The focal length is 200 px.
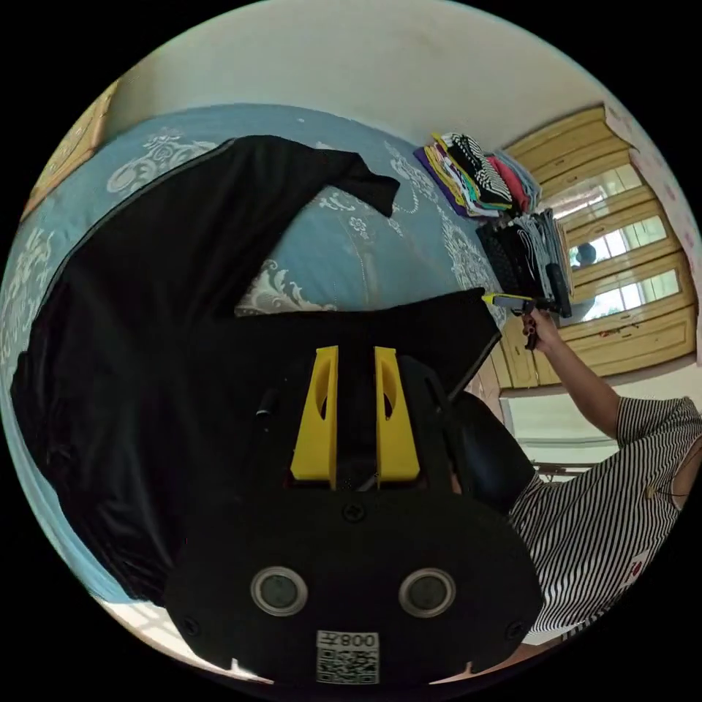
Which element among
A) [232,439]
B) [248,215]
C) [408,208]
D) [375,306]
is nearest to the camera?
[232,439]

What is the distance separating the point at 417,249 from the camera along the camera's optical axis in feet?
1.464

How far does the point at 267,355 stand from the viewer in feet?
0.673

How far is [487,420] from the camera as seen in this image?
1.316 ft

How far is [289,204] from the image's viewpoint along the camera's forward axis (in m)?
0.274

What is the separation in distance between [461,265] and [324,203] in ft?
1.526

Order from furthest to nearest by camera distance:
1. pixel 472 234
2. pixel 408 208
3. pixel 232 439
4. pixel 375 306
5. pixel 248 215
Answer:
pixel 472 234 > pixel 408 208 > pixel 375 306 > pixel 248 215 > pixel 232 439

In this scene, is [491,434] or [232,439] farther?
[491,434]

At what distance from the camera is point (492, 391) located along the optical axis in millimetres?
1689

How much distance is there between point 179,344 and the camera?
0.159m

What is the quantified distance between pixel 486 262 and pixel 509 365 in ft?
4.325

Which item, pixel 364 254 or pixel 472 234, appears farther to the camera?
pixel 472 234

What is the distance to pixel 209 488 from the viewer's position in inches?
5.61

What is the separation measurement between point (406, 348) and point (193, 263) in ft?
1.112

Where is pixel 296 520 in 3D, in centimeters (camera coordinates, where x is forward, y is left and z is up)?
(4.5, 1.6, -4.5)

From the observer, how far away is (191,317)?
17.5 centimetres

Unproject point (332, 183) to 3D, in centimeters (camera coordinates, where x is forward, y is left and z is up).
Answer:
(33.9, 4.6, 36.6)

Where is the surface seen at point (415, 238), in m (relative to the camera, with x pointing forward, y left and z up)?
(0.456, -0.156, 0.302)

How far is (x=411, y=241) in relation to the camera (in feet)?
1.448

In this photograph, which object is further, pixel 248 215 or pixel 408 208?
pixel 408 208

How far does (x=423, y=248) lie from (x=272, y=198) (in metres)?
0.374

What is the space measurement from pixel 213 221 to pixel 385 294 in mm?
299

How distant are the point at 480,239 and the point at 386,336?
0.842 m
